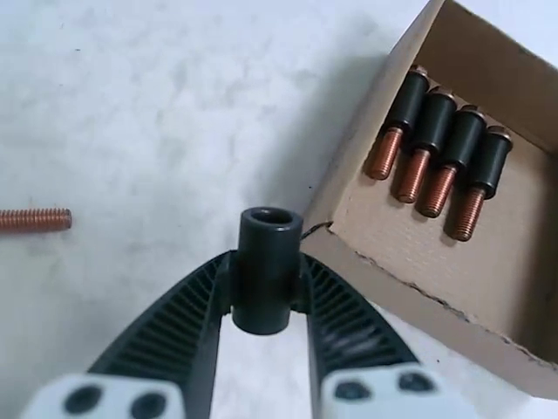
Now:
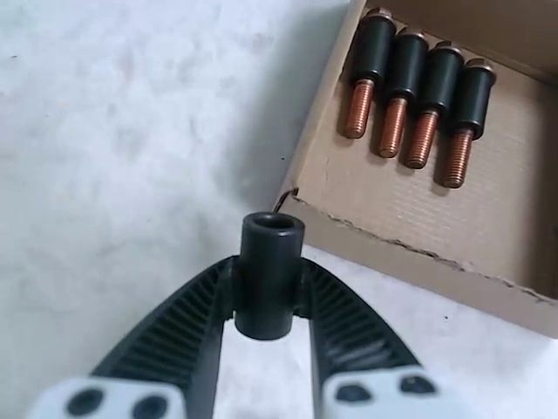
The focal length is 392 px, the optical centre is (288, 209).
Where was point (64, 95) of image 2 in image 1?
[117, 97]
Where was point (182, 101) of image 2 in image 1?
[225, 120]
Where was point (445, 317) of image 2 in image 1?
[437, 360]
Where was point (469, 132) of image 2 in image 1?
[482, 191]
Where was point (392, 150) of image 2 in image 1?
[411, 197]
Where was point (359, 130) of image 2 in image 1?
[384, 173]
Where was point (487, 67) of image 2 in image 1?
[506, 135]
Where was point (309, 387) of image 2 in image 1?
[305, 408]
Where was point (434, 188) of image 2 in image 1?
[443, 238]
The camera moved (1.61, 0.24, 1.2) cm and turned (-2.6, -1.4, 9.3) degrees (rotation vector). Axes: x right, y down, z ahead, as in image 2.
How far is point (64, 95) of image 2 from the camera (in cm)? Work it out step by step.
Same point in image 1: (117, 97)
Lens distortion: small
Corrected for the turn = (117, 97) rotated by (2.6, 1.4, -9.3) degrees = (109, 107)
Shift in x = 109 - 64 = 45 px
Pixels from centre = 109 - 288 = -179 px
Depth = (focal length · move right - pixels from centre · move ahead) / shift = (392 · 1.61 - (-179) · 1.2) / 45 = (631.12 - (-214.8)) / 45 = 845.92 / 45 = 18.8 cm
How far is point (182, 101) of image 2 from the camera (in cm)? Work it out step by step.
Same point in image 1: (225, 120)
Lens distortion: small
Corrected for the turn = (225, 120) rotated by (2.6, 1.4, -9.3) degrees = (219, 112)
Shift in x = 219 - 182 = 37 px
Pixels from centre = 219 - 288 = -69 px
Depth = (focal length · move right - pixels from centre · move ahead) / shift = (392 · 1.61 - (-69) · 1.2) / 37 = (631.12 - (-82.8)) / 37 = 713.92 / 37 = 19.3 cm
